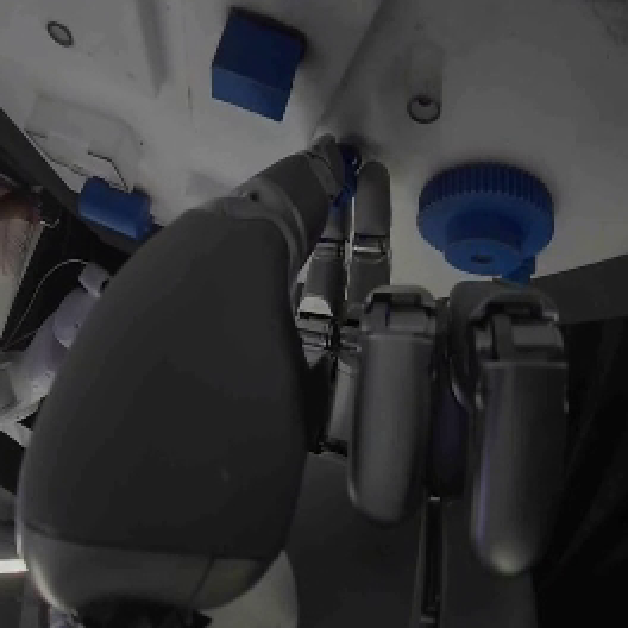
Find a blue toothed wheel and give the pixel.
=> [479, 215]
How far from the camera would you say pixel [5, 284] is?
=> 102.5 cm
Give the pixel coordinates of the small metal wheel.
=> The camera can't see the small metal wheel from here.
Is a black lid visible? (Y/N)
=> N
